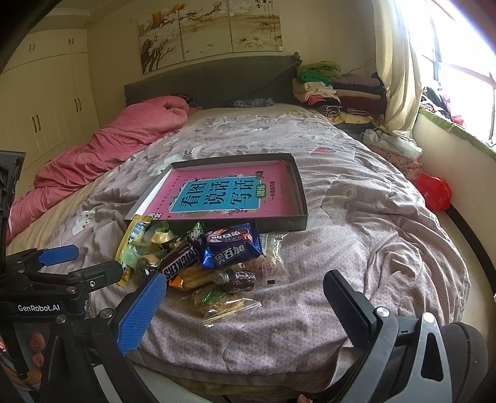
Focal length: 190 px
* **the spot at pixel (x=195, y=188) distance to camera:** 0.39 meters
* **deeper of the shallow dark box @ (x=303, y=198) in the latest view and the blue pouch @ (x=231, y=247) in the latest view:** the shallow dark box
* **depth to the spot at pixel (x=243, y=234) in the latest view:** 0.21 meters
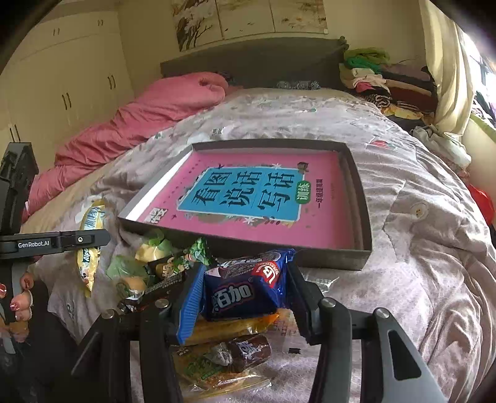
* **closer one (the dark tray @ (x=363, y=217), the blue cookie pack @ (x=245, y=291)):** the blue cookie pack
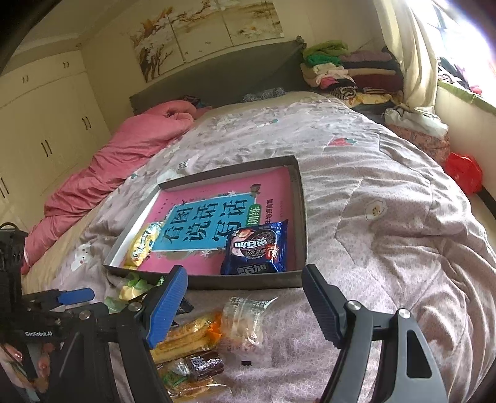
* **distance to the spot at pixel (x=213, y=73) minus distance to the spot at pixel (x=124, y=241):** 1.32 meters
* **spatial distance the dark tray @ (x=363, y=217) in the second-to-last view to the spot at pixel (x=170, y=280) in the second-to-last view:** 0.19 meters
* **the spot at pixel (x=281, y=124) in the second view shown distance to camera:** 0.50 meters
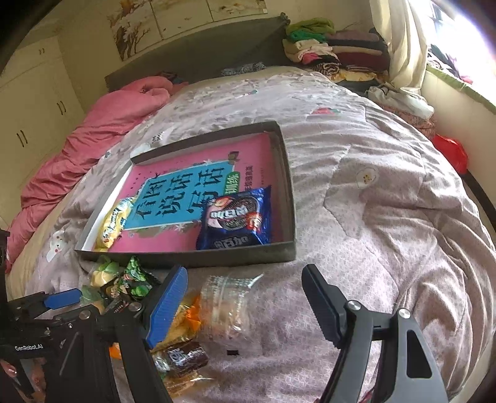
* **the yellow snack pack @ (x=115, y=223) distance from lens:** 0.22 meters
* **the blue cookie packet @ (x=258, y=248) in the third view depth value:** 0.19 meters
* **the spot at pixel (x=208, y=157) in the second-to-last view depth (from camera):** 0.53 meters
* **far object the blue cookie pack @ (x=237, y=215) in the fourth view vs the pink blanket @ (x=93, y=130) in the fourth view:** the pink blanket
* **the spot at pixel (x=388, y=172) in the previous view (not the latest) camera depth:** 0.23 meters
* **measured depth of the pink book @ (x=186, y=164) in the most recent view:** 0.30 meters
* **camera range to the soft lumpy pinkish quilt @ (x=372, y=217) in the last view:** 0.18 meters
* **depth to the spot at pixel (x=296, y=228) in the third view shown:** 0.22 meters
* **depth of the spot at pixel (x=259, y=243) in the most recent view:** 0.16 meters
